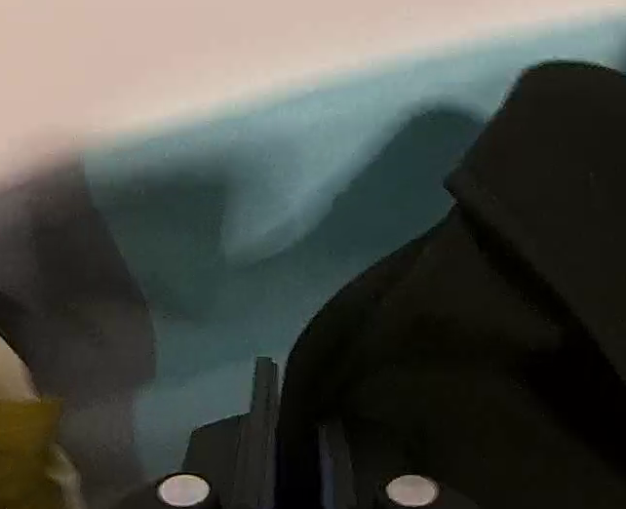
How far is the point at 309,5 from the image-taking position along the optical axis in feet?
0.595

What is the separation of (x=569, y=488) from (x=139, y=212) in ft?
0.537

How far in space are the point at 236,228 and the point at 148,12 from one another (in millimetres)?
83

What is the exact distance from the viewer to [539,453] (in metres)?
0.114

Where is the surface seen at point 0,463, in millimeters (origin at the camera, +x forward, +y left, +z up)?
(128, 77, -53)

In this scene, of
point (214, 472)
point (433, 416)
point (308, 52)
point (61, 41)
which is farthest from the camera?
point (308, 52)

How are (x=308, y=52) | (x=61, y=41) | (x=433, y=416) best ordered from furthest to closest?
(x=308, y=52), (x=61, y=41), (x=433, y=416)

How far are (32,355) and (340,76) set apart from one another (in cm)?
16.1

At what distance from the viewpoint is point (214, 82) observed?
0.640ft

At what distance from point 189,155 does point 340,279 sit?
72mm

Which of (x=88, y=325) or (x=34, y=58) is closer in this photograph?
(x=34, y=58)

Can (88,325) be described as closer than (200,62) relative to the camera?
No

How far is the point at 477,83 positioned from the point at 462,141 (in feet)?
0.073

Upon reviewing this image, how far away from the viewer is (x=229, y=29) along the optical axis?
0.182m

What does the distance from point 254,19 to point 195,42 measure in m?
0.020

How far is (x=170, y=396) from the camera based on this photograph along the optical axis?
0.673 ft

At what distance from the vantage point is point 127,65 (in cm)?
18.3

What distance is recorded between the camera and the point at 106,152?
199 mm

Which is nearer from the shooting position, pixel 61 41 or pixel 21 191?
pixel 61 41

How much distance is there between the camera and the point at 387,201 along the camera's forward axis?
0.218 metres

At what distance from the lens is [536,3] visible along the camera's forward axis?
0.196m

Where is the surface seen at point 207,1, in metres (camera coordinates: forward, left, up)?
(0.173, 0.033, 0.079)

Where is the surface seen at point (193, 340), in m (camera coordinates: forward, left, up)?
(0.223, 0.045, -0.033)
